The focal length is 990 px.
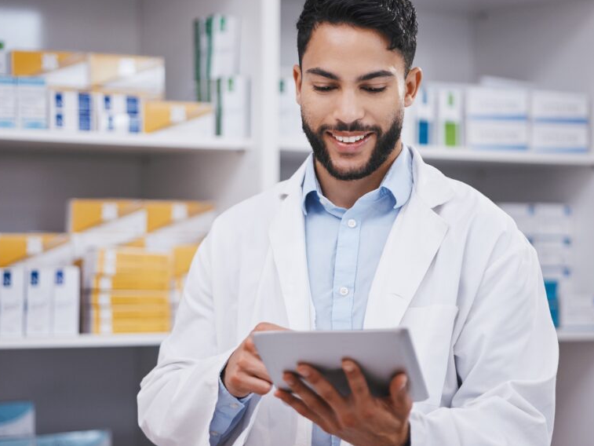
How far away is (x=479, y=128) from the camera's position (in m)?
3.07

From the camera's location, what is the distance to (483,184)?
364 centimetres

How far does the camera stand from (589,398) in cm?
319

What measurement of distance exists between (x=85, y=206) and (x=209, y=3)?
28.5 inches

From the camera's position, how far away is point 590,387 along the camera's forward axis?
10.4 ft

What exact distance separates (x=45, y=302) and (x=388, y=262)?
122 centimetres

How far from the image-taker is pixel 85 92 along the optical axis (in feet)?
8.73

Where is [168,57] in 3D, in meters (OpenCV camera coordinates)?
(-0.40, -0.51, 3.09)

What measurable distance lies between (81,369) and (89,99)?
940mm

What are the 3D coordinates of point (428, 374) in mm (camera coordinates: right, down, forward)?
(217, 248, 1619)

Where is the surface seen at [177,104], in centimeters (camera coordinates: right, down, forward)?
(-33, -33, 274)

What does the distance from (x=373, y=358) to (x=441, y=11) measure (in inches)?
98.1

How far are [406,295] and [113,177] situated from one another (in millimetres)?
1746

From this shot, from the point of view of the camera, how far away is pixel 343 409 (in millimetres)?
1349

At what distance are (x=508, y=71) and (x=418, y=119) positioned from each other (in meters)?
0.70

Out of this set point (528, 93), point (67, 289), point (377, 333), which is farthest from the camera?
point (528, 93)

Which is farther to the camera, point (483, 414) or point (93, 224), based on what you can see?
point (93, 224)

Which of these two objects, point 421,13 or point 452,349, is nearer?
point 452,349

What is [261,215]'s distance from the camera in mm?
1853

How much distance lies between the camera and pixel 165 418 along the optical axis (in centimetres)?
167

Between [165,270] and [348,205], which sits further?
[165,270]

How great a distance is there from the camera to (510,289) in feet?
5.32

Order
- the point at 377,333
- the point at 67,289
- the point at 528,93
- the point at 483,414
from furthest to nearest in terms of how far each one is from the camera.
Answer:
the point at 528,93 → the point at 67,289 → the point at 483,414 → the point at 377,333
